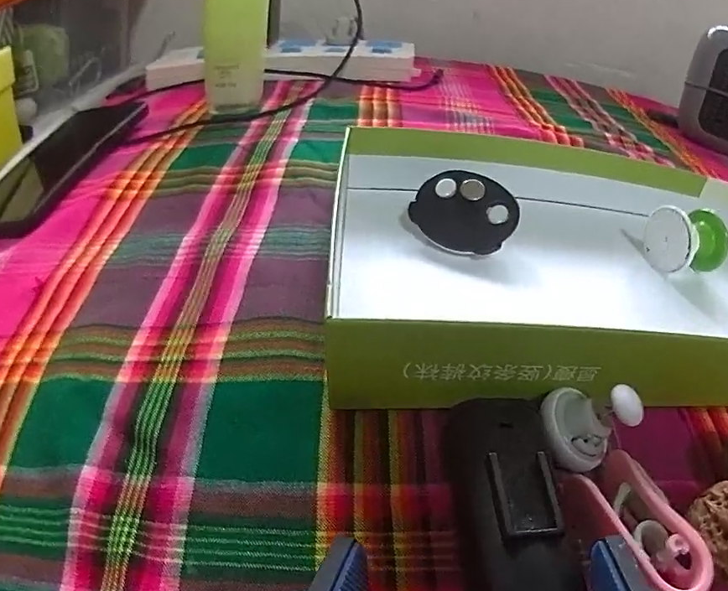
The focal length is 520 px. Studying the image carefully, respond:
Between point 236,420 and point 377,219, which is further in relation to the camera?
point 377,219

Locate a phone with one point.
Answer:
[55,169]

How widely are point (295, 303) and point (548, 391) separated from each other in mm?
97

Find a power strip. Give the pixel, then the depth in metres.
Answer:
(344, 56), 0.435 metres

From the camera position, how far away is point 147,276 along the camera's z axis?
213 mm

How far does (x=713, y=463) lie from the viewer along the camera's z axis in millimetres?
139

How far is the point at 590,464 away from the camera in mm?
131

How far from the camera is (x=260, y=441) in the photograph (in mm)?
148

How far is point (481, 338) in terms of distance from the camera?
134 mm

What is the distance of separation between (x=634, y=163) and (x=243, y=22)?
27.9 cm

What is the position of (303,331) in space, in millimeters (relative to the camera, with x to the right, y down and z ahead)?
(-21, 12, 182)

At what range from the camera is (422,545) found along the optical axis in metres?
0.12

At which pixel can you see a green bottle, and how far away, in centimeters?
(237, 15), 32.9 centimeters

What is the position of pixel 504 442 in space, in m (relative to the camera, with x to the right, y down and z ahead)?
(0.036, 0.037, 0.125)

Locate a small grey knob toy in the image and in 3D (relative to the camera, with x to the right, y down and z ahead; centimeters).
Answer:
(575, 424), at (6.0, 3.6, 13.4)

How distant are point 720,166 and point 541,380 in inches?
15.56

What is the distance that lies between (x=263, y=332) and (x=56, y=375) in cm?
8.3

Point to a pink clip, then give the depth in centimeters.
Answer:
(655,533), 10.7 centimeters

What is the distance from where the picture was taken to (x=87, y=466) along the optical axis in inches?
5.50

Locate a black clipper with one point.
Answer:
(517, 508)

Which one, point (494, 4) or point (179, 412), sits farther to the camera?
point (494, 4)

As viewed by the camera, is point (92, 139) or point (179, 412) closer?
point (179, 412)

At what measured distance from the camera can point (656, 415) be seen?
0.15m
